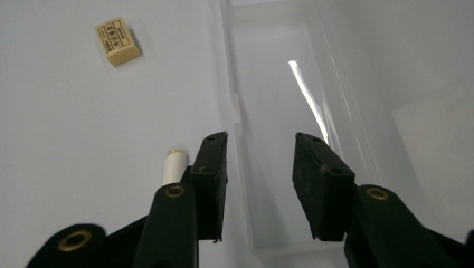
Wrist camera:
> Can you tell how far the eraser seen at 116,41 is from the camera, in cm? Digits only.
18.1
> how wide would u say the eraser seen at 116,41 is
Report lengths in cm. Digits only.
2.3
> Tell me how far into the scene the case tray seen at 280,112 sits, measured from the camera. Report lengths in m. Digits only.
0.171
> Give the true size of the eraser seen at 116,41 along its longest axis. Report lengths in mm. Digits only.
35
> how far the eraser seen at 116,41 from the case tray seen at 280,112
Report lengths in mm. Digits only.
132
